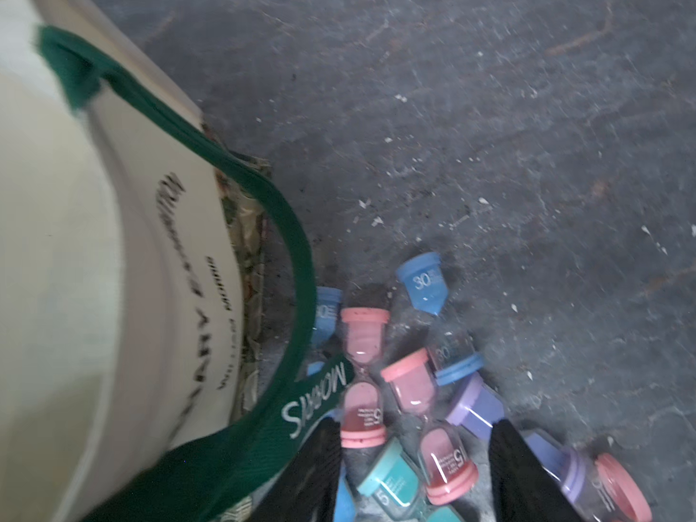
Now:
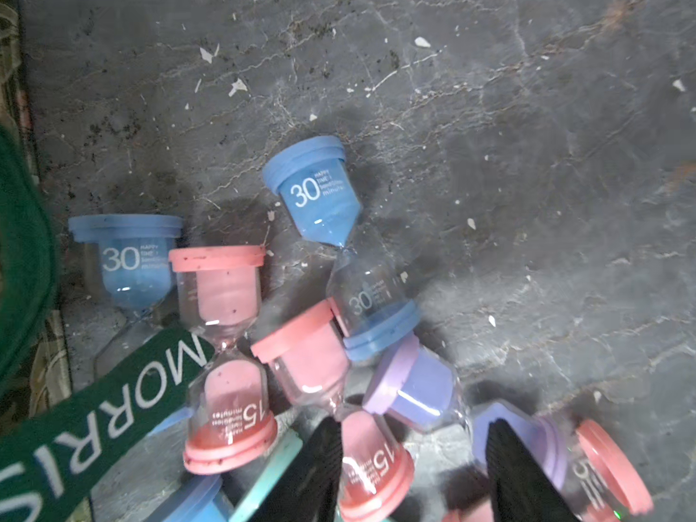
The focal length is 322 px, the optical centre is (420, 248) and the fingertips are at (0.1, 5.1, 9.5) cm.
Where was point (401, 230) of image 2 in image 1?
[469, 309]
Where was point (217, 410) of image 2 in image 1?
[357, 409]
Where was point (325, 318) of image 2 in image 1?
[422, 360]
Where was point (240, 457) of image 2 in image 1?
[371, 440]
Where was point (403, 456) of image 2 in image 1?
[470, 464]
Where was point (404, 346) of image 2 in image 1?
[473, 380]
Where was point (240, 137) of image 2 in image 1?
[375, 248]
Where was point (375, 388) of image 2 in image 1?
[454, 407]
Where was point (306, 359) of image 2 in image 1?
[409, 384]
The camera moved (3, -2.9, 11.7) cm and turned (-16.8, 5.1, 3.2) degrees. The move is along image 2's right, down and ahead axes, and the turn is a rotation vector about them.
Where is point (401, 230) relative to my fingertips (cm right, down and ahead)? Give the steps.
Same point in image 1: (469, 309)
Lens distortion: small
Corrected for the turn = (469, 309) rotated by (16.8, -5.1, -3.2) degrees = (440, 212)
Shift in x = 440 - 401 = 39 px
Pixels from centre = 440 - 420 = 20 px
Depth = (focal length × move right - pixels from centre × move ahead) / shift = (322 × 3 - 20 × 11.7) / 39 = (966 - 234) / 39 = 732 / 39 = 18.8 cm
Right of the camera = (x - centre x) × depth / focal length = (401 - 420) × 18.8 / 322 = -1.1 cm
Down from the camera = (y - centre y) × depth / focal length = (230 - 248) × 18.8 / 322 = -1.1 cm
From the fingertips = (right, down, depth) - fingertips = (-1.1, -1.1, 18.8) - (0.1, 5.1, 9.5) = (-1.2, -6.2, 9.3) cm
Between the fingers? no
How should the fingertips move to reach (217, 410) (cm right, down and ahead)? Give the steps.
Same point in image 1: (357, 409)
Lens distortion: small
Corrected for the turn = (357, 409) rotated by (16.8, -5.1, -3.2) degrees = (340, 309)
Shift in x = 340 - 217 = 123 px
Pixels from centre = 340 - 420 = -80 px
Depth = (focal length × move right - pixels from centre × move ahead) / shift = (322 × 3 - (-80) × 11.7) / 123 = (966 - (-936)) / 123 = 1902 / 123 = 15.5 cm
Right of the camera ≈ -9.8 cm
Down from the camera ≈ 7.2 cm
From the fingertips = (right, down, depth) - fingertips = (-9.8, 7.2, 15.5) - (0.1, 5.1, 9.5) = (-9.9, 2.1, 6.0) cm
Between the fingers? no
